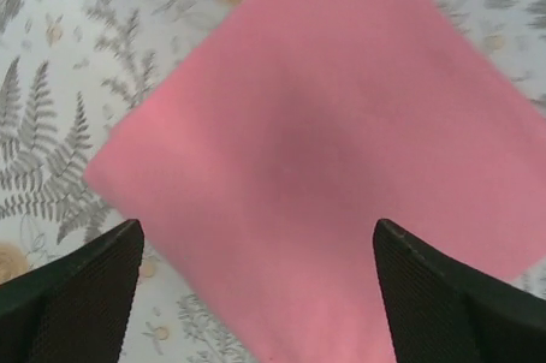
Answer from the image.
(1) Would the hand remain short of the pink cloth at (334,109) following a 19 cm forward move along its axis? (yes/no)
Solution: No
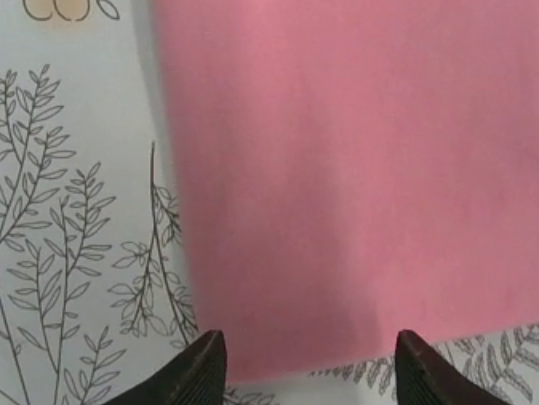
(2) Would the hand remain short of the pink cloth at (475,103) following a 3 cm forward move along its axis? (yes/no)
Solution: Yes
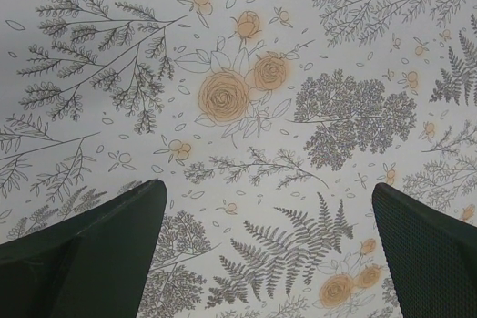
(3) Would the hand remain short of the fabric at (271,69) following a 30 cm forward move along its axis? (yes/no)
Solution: No
